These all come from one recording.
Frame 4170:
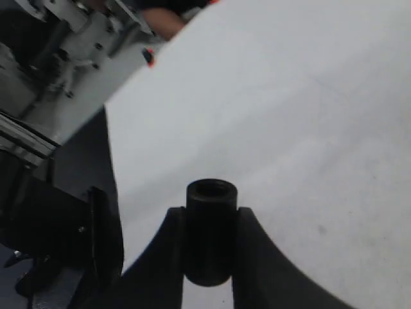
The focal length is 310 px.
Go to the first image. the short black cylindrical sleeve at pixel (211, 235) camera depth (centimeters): 10.3
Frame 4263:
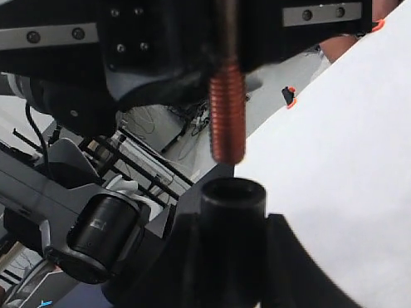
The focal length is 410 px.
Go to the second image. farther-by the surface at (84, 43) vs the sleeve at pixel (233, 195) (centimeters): 3.6
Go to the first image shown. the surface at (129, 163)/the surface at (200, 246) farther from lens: surface at (129, 163)
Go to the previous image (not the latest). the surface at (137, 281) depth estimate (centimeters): 7.2
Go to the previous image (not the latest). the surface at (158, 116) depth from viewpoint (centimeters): 50.2
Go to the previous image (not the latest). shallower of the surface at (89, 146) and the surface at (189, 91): surface at (189, 91)
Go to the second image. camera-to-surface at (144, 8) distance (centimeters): 13.0
